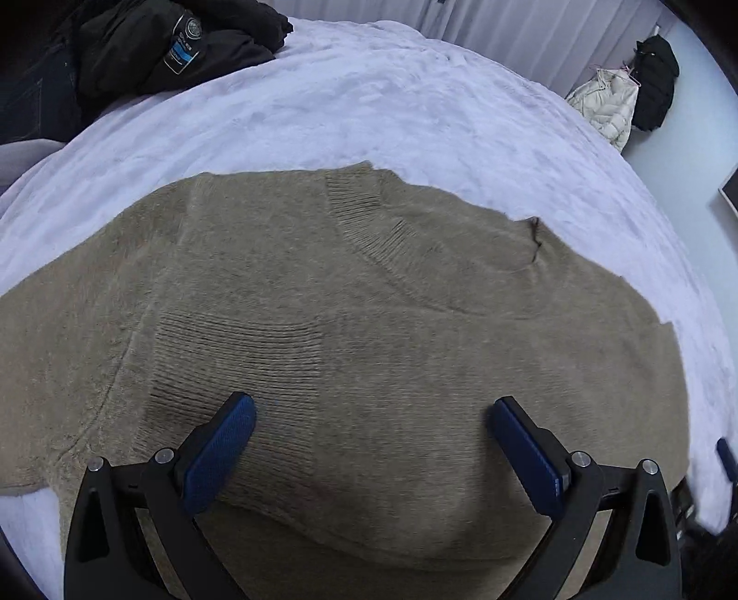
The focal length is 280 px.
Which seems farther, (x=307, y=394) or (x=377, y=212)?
(x=377, y=212)

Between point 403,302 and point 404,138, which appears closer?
point 403,302

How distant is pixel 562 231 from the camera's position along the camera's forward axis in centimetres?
19.9

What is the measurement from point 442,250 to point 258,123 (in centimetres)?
18.6

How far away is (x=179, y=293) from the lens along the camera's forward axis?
0.332ft

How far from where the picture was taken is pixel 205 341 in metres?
0.097

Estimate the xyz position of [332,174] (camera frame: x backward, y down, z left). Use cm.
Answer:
(-15.2, -8.2, 2.2)

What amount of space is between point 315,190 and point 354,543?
166mm

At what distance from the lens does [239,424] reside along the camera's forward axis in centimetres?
8.3

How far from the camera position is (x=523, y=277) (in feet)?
0.508

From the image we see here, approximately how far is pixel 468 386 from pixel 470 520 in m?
0.060

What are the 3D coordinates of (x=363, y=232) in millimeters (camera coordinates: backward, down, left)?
(-139, -41, 4)

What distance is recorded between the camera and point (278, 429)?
0.302 ft

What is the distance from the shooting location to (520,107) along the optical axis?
386 mm

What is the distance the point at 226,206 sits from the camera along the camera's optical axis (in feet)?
0.410

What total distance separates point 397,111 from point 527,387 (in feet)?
0.841

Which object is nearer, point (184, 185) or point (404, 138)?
point (184, 185)

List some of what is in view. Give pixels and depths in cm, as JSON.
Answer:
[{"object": "tan knit sweater", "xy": [369, 323], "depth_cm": 11.8}, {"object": "lavender fleece blanket", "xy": [369, 93], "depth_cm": 23.1}]
